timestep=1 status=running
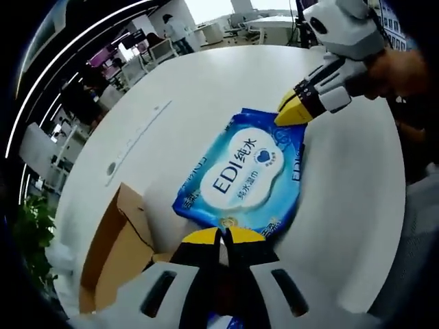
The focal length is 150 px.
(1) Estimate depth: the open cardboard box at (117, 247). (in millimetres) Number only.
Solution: 164
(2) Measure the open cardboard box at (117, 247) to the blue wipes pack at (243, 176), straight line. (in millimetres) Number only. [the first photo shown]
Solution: 241
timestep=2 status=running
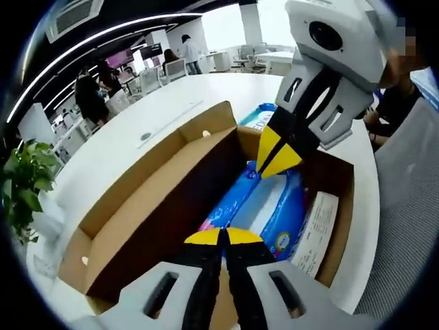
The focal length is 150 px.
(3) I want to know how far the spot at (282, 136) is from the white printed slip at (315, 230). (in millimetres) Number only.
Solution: 92
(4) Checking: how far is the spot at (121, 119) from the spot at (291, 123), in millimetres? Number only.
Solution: 796
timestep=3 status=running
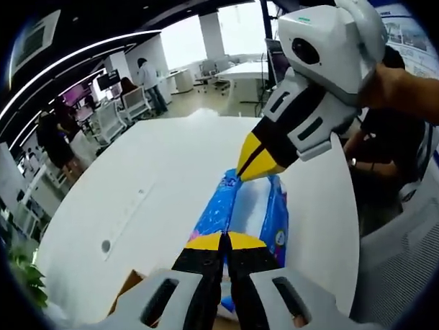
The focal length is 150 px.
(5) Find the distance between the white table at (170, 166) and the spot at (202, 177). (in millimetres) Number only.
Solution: 136
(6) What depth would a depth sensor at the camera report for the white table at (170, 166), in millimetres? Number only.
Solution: 495
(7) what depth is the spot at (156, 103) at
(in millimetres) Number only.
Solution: 3243
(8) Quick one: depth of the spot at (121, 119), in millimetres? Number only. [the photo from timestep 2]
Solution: 599
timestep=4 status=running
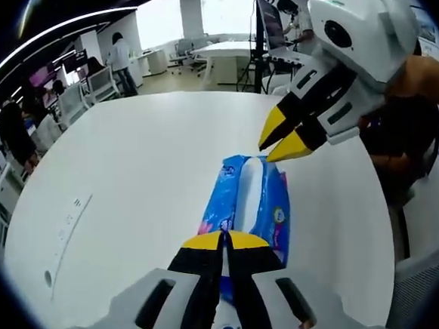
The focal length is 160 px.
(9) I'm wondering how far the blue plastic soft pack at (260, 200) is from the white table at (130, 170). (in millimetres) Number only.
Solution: 255
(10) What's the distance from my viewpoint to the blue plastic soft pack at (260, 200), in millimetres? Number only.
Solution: 150
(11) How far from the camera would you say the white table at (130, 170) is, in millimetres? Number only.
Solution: 282
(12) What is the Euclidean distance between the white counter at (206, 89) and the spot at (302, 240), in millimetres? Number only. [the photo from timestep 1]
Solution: 368
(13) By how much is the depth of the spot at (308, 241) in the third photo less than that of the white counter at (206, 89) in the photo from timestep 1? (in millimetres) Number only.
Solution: 96
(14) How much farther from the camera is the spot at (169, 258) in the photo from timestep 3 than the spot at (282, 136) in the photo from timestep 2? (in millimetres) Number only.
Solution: 150
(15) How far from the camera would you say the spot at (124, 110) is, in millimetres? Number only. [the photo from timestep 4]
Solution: 493
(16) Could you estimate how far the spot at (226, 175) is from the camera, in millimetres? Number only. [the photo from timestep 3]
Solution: 180
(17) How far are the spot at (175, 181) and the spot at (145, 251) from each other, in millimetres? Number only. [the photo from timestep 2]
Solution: 83
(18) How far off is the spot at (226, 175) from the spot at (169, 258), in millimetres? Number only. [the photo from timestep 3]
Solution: 237
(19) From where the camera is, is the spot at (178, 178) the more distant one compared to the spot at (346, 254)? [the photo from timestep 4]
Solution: yep
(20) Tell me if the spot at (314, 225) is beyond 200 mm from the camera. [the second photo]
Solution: nope
